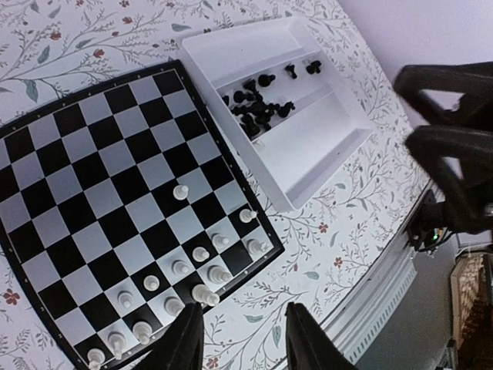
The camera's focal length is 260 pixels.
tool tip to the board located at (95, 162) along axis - 6.3 inches
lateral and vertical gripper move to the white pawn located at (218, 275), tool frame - 1.1 inches left, 4.4 inches down
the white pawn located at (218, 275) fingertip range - 6.8 inches
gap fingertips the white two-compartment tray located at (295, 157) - 12.1 inches
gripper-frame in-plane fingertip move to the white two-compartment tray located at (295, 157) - 2.9 inches right, 1.8 inches down
